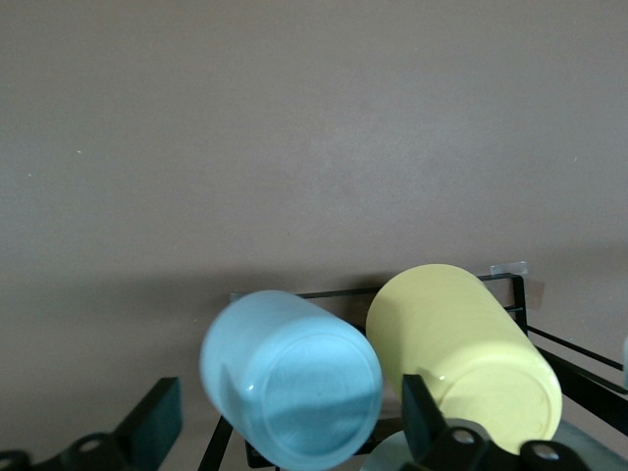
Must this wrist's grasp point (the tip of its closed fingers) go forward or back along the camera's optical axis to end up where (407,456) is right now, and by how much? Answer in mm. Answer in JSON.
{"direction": "forward", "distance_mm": 37}

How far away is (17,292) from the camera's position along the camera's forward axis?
288 millimetres

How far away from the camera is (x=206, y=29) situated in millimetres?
286

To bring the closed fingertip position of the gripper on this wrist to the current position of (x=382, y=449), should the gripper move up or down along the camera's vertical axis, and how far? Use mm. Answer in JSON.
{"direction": "down", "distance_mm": 57}

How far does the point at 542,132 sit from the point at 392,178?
0.128 meters

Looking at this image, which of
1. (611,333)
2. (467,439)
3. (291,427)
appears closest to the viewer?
(467,439)

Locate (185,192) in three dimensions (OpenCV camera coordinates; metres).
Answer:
(-0.101, -0.036, 0.291)

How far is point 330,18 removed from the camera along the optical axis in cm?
29.0

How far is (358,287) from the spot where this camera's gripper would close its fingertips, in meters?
0.148

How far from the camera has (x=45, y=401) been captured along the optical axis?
0.293m

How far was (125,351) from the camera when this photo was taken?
0.295m

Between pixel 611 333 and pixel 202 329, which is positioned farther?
pixel 611 333

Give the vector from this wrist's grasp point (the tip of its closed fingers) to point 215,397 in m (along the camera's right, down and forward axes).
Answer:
(-0.035, 0.008, 0.005)

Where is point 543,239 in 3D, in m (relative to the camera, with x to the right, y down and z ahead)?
(0.186, 0.000, 0.310)

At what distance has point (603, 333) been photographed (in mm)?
317

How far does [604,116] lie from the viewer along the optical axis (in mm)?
307

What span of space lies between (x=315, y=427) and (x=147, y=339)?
0.661 ft

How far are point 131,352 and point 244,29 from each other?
10.39 inches

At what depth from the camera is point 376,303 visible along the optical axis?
21.7 cm

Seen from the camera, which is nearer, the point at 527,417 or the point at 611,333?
the point at 527,417

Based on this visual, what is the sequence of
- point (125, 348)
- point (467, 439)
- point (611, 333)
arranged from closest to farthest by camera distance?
point (467, 439), point (125, 348), point (611, 333)

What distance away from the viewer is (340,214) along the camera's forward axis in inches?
11.79

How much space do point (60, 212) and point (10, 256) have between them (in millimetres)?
51

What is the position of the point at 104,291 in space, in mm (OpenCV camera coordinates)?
(-164, 40, 292)

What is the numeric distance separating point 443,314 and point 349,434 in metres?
0.066

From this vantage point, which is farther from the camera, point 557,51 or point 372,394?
point 557,51

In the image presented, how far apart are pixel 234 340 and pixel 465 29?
0.290 m
